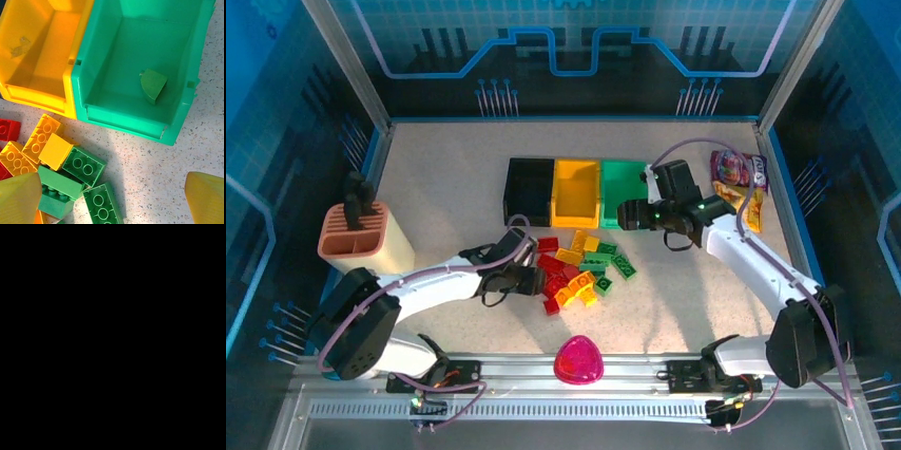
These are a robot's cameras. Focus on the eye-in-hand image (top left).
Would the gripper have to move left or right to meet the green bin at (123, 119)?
Easy: right.
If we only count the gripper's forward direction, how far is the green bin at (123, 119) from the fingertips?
11.6 centimeters more.
